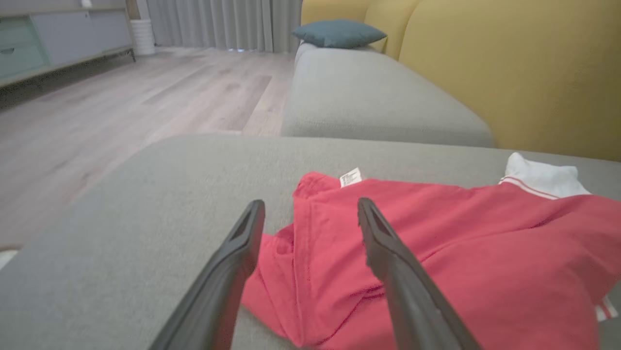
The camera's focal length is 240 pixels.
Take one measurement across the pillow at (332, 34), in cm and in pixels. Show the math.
Actual size ≈ 63.6 cm
Edge pixels: (292, 34), (385, 34)
Size in the image = 385 − 292 = 93 px
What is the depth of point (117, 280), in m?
0.19
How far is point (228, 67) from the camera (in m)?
2.42
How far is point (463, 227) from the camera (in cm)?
22.8
